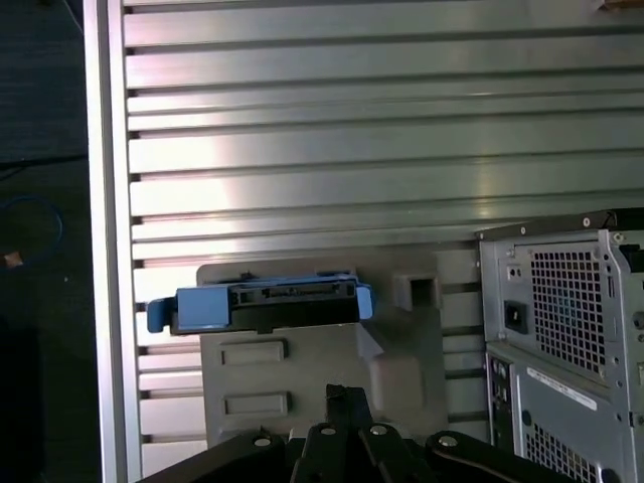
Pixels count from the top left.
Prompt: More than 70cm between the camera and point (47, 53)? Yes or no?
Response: yes

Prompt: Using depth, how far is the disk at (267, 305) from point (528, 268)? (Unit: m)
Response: That's roughly 0.213m.

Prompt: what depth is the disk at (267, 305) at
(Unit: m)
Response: It's about 0.210m away.

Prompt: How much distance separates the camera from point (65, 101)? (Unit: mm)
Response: Depth: 1189mm.

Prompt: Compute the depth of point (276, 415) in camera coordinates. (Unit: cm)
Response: That's 34.3cm.

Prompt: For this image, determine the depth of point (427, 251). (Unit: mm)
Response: It's 369mm away.

